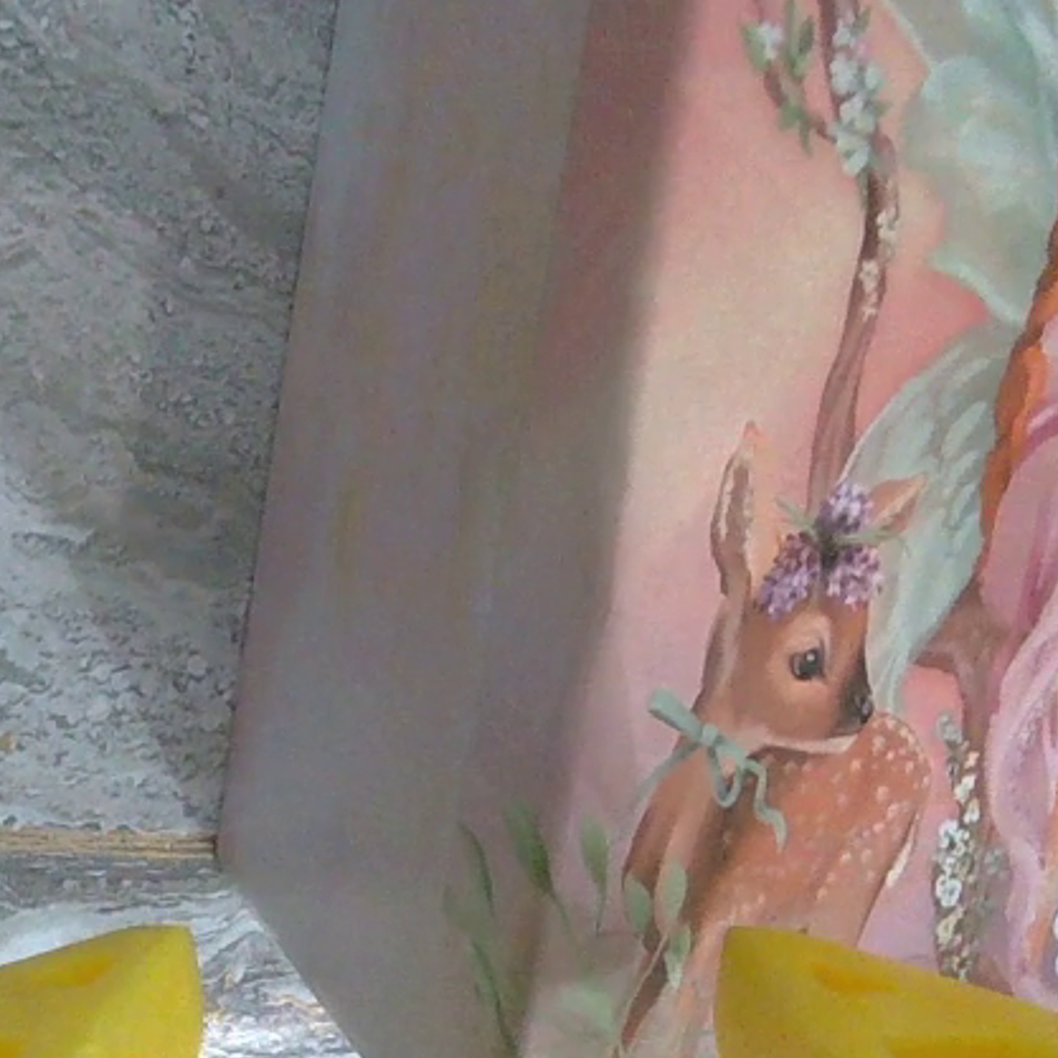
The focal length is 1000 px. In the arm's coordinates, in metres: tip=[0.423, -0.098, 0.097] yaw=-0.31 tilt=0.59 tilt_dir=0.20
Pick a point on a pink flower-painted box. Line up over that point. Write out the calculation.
Pink flower-painted box: pixel (754, 523)
Spot straight below the gripper: (437, 964)
Error right in the image: about 0.028 m
Error up in the image: about 0.041 m
Image right, in the arm's axes = (cos(yaw), sin(yaw)) = (cos(-0.31), sin(-0.31)) = (0.952, -0.305)
Image up, in the arm's axes = (-sin(yaw), cos(yaw)) = (0.305, 0.952)
Move = error right * image right + error up * image up = 0.028 * (0.952, -0.305) + 0.041 * (0.305, 0.952) = (0.039, 0.030) m
Goal = tip + move = (0.423, -0.098) + (0.039, 0.030) = (0.462, -0.068) m
Length of the move = sqrt(0.039^2 + 0.030^2) = 0.049 m
Lined up before moving (within 0.02 m)? 0.049 >= 0.02, so no
